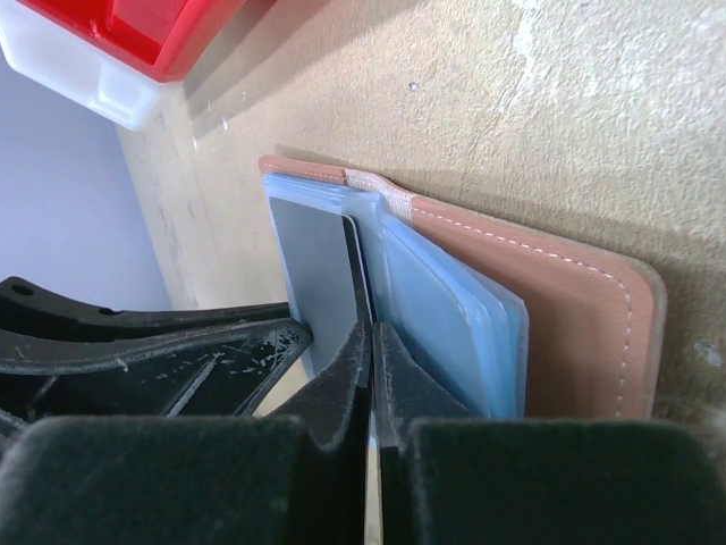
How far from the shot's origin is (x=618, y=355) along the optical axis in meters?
0.08

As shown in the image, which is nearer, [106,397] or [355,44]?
[355,44]

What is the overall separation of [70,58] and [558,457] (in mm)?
309

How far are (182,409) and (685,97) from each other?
0.590 ft

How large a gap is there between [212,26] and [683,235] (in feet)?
0.41

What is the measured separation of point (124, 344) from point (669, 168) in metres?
0.17

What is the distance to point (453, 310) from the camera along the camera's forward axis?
0.11 m

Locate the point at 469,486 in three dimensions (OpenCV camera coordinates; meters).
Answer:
(0.007, 0.014, 0.031)

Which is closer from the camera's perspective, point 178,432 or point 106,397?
point 178,432

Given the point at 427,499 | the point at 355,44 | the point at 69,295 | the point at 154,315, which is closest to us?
the point at 427,499

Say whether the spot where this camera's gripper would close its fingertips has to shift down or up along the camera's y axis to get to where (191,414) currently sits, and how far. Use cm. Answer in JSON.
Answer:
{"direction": "down", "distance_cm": 3.6}

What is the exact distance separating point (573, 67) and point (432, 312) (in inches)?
2.40

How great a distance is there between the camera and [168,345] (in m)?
0.18

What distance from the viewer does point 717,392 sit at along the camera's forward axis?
0.237 ft

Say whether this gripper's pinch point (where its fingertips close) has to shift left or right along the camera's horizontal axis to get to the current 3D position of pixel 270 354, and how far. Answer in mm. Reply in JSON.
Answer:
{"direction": "left", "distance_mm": 38}

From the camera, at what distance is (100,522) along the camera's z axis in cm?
3.0

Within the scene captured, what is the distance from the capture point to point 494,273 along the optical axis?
10.3 cm

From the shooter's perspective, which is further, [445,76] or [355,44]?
[355,44]

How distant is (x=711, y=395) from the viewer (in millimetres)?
73

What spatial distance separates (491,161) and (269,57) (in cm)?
11.0

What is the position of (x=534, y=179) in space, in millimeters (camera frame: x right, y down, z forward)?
(32, -17, 91)

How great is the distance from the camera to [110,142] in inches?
26.79

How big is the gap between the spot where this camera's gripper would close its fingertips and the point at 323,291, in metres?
0.03

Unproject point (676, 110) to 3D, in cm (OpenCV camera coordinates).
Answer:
(4.3, -2.2, 6.6)

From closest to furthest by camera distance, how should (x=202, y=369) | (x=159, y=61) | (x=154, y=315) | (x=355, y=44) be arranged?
(x=355, y=44)
(x=159, y=61)
(x=202, y=369)
(x=154, y=315)

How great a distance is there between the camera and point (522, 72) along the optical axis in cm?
8.6

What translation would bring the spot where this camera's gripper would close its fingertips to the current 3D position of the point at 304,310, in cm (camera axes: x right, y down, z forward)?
(-2.5, -0.3, 4.0)
